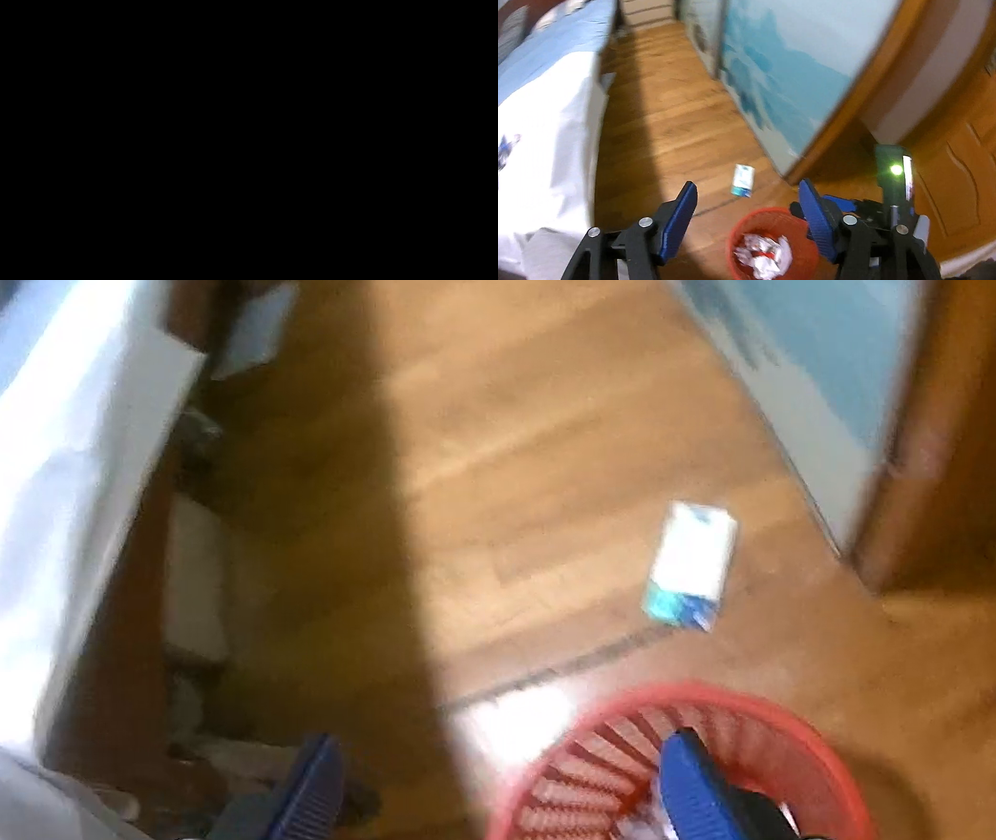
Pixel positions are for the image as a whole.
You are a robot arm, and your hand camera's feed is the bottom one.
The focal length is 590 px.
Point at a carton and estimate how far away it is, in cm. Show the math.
Position in the image: (692, 562)
Edges: (654, 557), (727, 574)
Span in the image = √((727 - 654)² + (574 - 557)²) = 75 px
Actual span ≈ 9.3 cm
Distance = focal length · actual span / span in the image = 590 · 9.3 / 75 = 73.2 cm
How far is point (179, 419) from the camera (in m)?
0.605
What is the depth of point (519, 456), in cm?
83.0
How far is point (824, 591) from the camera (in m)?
0.630
